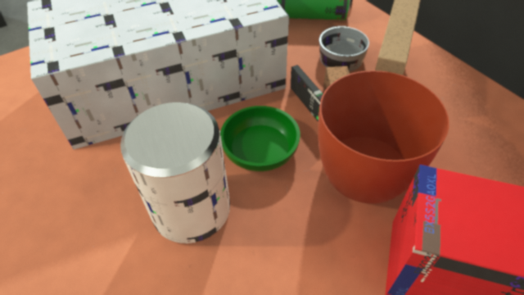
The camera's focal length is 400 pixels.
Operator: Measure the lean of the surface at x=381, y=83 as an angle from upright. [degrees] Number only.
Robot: 2
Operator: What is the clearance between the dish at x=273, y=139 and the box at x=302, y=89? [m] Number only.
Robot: 0.033
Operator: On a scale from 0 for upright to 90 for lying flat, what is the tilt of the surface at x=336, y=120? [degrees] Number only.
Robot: 11
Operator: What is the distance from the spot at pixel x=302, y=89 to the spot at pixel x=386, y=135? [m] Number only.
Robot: 0.107
